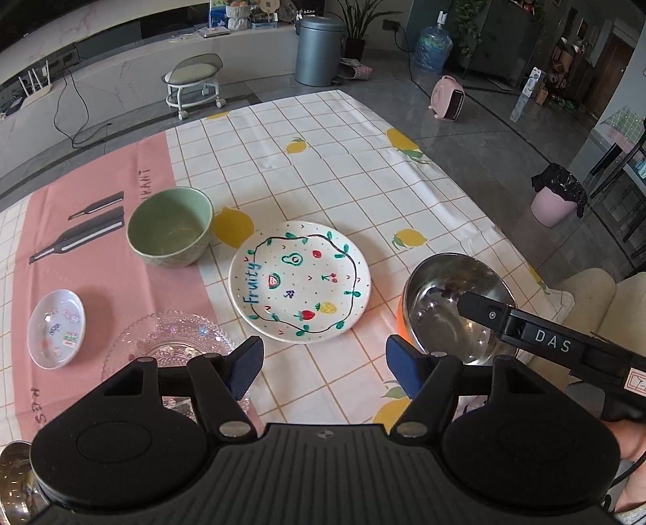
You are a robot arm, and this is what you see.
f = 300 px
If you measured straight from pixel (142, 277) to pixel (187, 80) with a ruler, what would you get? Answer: about 119.8 cm
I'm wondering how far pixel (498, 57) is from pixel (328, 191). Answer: about 303.1 cm
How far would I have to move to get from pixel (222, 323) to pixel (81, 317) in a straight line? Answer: about 16.5 cm
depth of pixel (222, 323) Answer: about 28.0 cm
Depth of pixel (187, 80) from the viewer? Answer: about 104.1 cm
